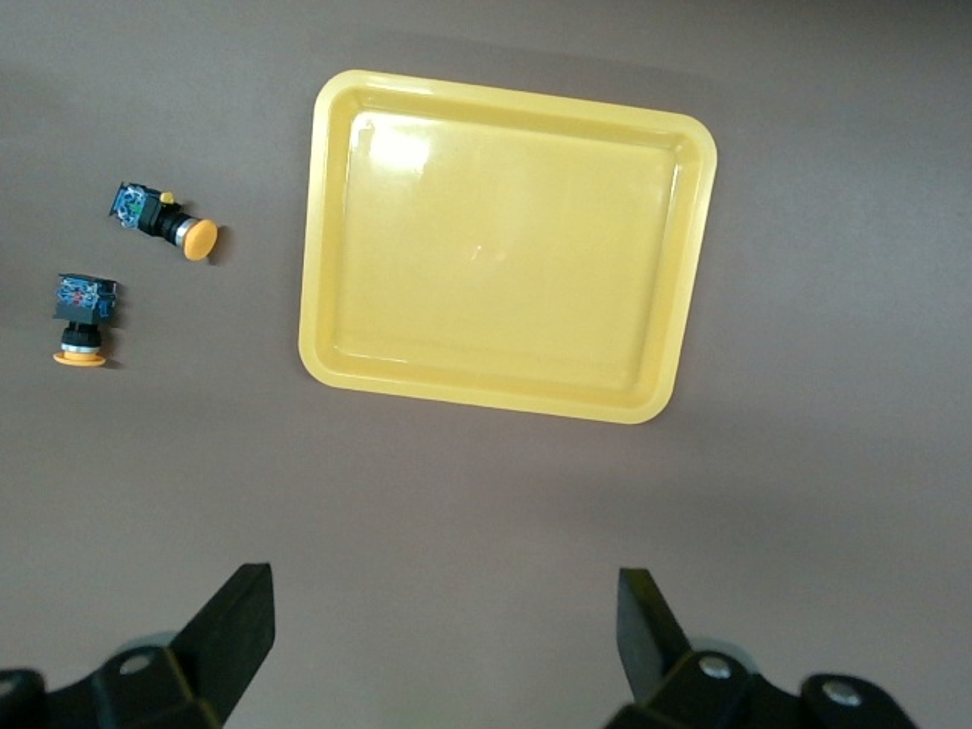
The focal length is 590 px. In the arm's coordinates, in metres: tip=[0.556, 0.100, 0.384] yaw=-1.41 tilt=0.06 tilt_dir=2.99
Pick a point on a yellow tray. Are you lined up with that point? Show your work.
Yellow tray: pixel (504, 239)
Spot straight below the gripper: (481, 358)
Error right in the image: about 0.022 m
Error up in the image: about 0.108 m
Image right, in the arm's axes = (cos(yaw), sin(yaw)) = (cos(-1.41), sin(-1.41)) = (0.160, -0.987)
Image up, in the arm's axes = (-sin(yaw), cos(yaw)) = (0.987, 0.160)
Move = error right * image right + error up * image up = 0.022 * (0.160, -0.987) + 0.108 * (0.987, 0.160) = (0.110, -0.004) m
Target = tip + move = (0.556, 0.100) + (0.110, -0.004) = (0.666, 0.096) m
Distance to move = sqrt(0.110^2 + (-0.004)^2) = 0.110 m
Lined up (within 0.02 m)? 0.110 >= 0.02, so no
